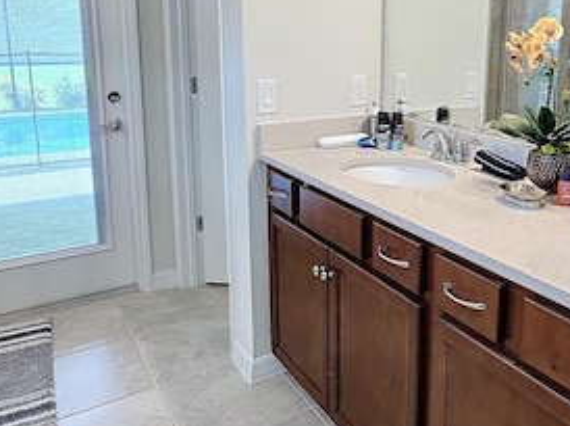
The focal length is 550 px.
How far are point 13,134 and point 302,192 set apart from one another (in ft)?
5.25

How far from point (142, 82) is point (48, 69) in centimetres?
41

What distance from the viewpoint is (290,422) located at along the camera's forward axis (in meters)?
2.09

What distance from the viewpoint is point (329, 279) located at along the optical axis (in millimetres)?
1763

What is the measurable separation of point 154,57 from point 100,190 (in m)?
0.73

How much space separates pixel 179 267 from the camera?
311 centimetres

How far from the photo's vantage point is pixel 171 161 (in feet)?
9.56

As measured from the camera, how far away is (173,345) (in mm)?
2610

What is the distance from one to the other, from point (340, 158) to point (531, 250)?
93cm

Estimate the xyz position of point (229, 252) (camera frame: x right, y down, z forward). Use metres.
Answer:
(-0.21, 0.14, 2.39)

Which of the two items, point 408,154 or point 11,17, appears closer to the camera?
point 408,154

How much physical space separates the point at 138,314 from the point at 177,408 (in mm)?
774

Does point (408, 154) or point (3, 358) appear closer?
point (408, 154)

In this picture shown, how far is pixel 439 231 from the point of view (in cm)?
125

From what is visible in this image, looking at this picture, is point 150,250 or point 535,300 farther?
point 150,250

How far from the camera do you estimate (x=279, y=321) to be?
7.13 ft

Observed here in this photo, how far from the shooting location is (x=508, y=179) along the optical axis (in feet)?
5.23

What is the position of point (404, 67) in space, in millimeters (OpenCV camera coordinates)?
(490, -595, 2109)

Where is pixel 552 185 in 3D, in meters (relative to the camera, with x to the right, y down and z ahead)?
(0.75, -0.08, 1.45)

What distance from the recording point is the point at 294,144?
6.85 feet

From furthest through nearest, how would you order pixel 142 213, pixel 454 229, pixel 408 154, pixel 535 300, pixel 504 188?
pixel 142 213, pixel 408 154, pixel 504 188, pixel 454 229, pixel 535 300

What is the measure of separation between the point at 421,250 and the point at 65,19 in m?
2.12

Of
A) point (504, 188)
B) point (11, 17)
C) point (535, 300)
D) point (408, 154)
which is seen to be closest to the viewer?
point (535, 300)
